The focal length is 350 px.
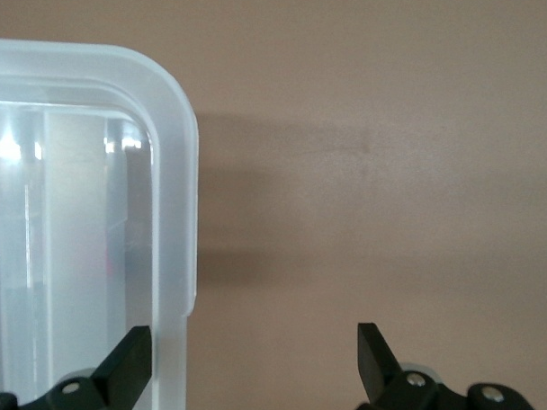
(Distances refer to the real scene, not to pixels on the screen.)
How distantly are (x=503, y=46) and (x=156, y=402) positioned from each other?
0.385 m

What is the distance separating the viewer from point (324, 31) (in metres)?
0.309

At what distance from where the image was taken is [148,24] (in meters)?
0.307

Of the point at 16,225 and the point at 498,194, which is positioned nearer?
the point at 16,225

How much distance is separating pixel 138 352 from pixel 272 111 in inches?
9.19

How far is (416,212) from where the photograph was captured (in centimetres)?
32.4

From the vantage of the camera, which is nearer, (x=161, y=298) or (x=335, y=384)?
(x=161, y=298)

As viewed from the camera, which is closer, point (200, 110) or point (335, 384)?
point (200, 110)

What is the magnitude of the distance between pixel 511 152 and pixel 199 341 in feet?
1.129

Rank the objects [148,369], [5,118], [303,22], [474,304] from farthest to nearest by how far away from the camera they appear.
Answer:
1. [474,304]
2. [303,22]
3. [5,118]
4. [148,369]

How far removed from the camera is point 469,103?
31.6 cm

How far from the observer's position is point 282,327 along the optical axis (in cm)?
33.2

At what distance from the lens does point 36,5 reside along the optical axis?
304 mm

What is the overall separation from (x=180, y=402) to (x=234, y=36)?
0.284 metres

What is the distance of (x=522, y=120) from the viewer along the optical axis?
0.317 m

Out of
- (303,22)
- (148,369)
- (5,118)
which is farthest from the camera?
(303,22)

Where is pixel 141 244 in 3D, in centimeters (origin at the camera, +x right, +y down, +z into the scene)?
(-10.0, 3.0, 26.5)

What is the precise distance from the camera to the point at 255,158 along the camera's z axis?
31.8 cm

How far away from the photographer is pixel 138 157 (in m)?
0.255

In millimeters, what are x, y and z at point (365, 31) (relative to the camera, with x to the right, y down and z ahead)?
(83, -156, 310)

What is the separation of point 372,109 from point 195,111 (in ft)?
0.527

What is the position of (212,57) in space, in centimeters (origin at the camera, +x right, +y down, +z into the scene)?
(-5.4, -13.1, 31.0)

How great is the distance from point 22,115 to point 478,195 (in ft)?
1.253
